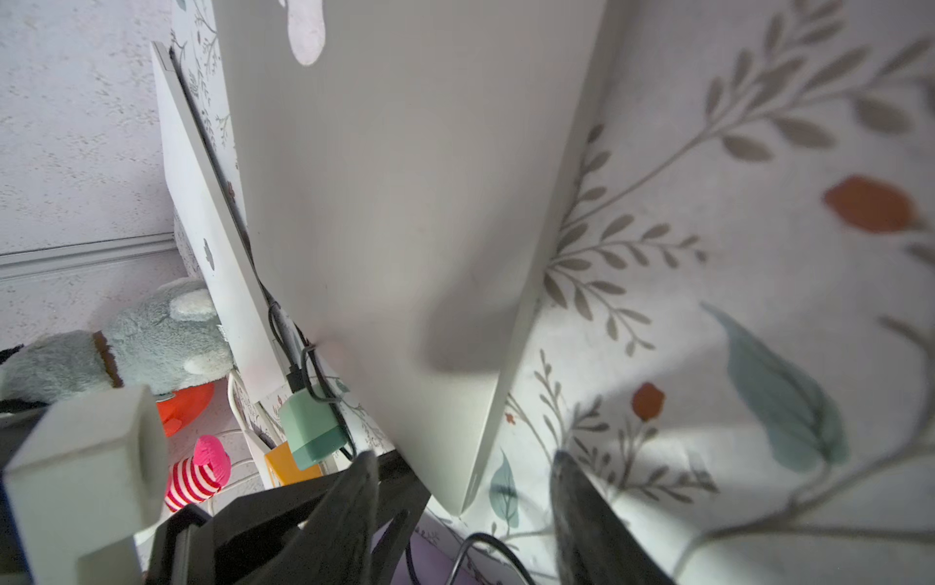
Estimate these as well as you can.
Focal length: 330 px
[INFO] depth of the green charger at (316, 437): 224 mm.
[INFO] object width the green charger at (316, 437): 39 mm.
